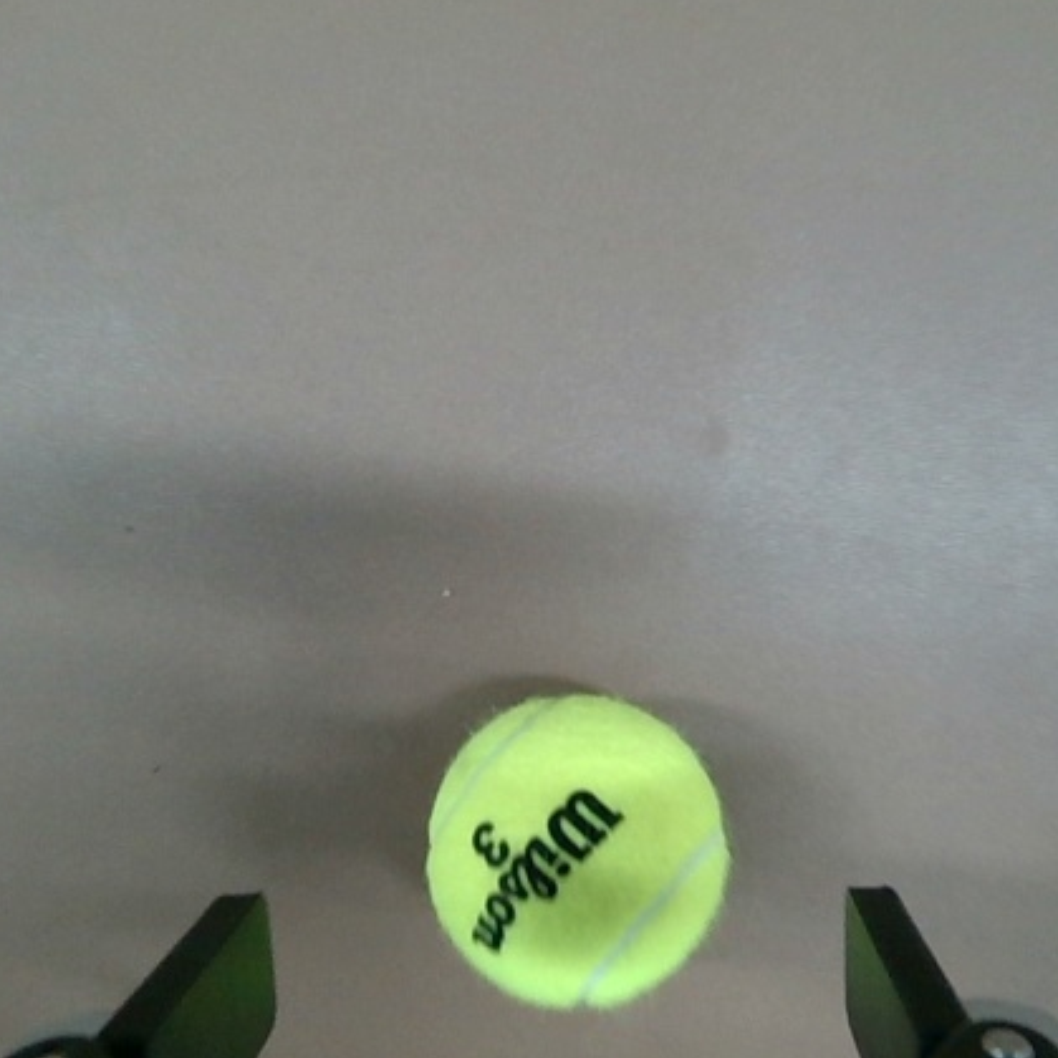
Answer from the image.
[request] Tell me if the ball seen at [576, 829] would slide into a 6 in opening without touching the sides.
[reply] Yep.
